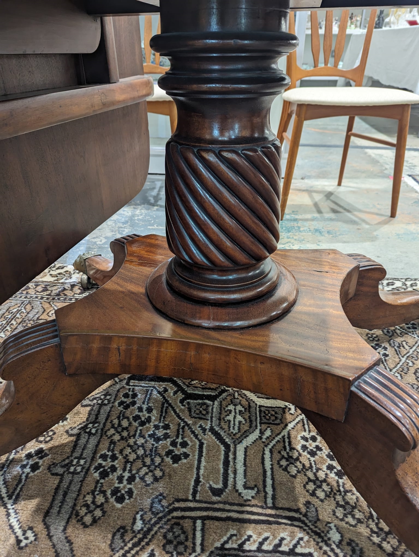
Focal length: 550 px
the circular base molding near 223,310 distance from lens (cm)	93.0
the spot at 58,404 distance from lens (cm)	97.2
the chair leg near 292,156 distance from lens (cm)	182.3
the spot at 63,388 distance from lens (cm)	96.4
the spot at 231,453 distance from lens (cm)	100.8
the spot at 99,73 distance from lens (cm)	118.8
